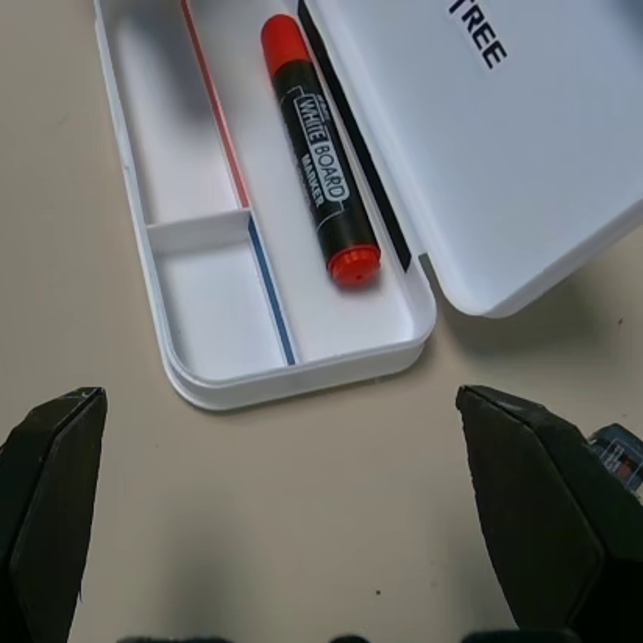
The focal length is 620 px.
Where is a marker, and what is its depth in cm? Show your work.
Position in the image: (348, 242)
Edges: (296, 158), (340, 143)
Size in the image = √((340 - 296)² + (158 - 143)²) = 46 px
Real size ≈ 1.6 cm
Distance = focal length × real size / size in the image = 620 × 1.6 / 46 = 21.6 cm
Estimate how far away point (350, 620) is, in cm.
16.9
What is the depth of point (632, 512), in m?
0.081
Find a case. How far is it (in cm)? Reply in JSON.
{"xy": [518, 131], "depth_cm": 17.8}
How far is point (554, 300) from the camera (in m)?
0.213
